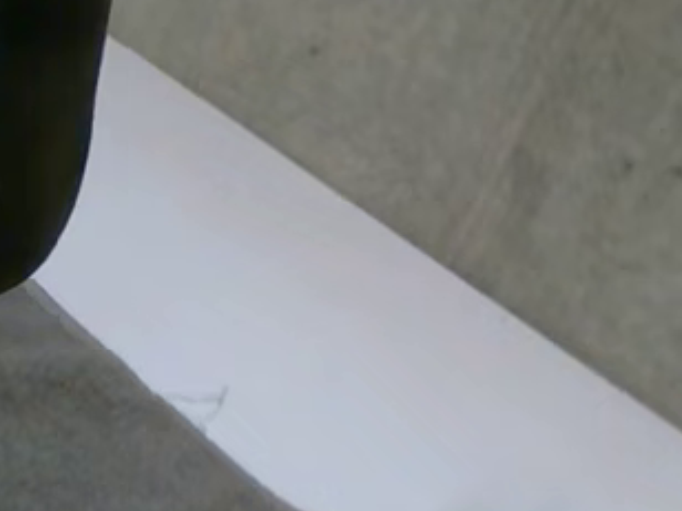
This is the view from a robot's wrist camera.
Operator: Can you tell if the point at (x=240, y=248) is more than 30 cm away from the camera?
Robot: yes
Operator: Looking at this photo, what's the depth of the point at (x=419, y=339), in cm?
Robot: The depth is 63.3 cm.
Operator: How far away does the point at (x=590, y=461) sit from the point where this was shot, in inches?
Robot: 22.7 in or so.
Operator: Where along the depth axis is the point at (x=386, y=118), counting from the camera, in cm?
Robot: Depth: 75.4 cm.
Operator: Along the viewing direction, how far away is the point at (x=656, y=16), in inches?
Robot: Roughly 23.9 in.
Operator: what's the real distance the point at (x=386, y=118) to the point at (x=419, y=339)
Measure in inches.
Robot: The distance is about 8.5 in.
